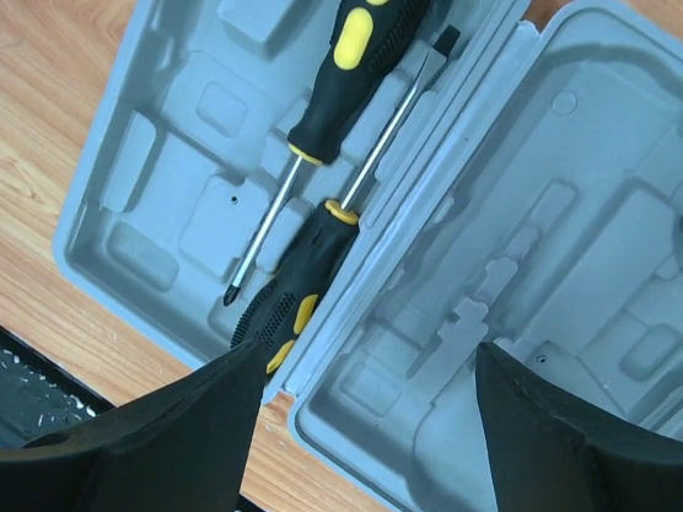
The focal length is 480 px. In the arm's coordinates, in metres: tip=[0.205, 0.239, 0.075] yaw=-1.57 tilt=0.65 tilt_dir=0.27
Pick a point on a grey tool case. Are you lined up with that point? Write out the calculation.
Grey tool case: at (574, 208)
Going straight down, the gripper lands at: (399, 307)
Offset right in the picture ≈ 0.065 m
Offset up in the picture ≈ 0.043 m
Picture right, in the arm's axes = (cos(yaw), sin(yaw)) = (cos(-1.57), sin(-1.57)) = (0.001, -1.000)
Picture up, in the arm's axes = (-sin(yaw), cos(yaw)) = (1.000, 0.001)
Move = offset right * picture right + offset up * picture up = 0.065 * (0.001, -1.000) + 0.043 * (1.000, 0.001) = (0.043, -0.065) m
Goal = tip + move = (0.205, 0.239) + (0.043, -0.065) = (0.248, 0.174) m
Length of the move = sqrt(0.043^2 + (-0.065)^2) = 0.078 m
Lined up (within 0.02 m)? 0.078 >= 0.02, so no
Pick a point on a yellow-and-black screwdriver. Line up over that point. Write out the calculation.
Yellow-and-black screwdriver: at (372, 36)
Going straight down, the gripper lands at: (399, 307)
Offset right in the picture ≈ -0.006 m
Offset up in the picture ≈ 0.098 m
Picture right, in the arm's axes = (cos(yaw), sin(yaw)) = (cos(-1.57), sin(-1.57)) = (0.001, -1.000)
Picture up, in the arm's axes = (-sin(yaw), cos(yaw)) = (1.000, 0.001)
Move = offset right * picture right + offset up * picture up = -0.006 * (0.001, -1.000) + 0.098 * (1.000, 0.001) = (0.098, 0.006) m
Goal = tip + move = (0.205, 0.239) + (0.098, 0.006) = (0.303, 0.245) m
Length of the move = sqrt(0.098^2 + 0.006^2) = 0.098 m
Lined up to begin with (within 0.02 m)? 0.098 >= 0.02, so no
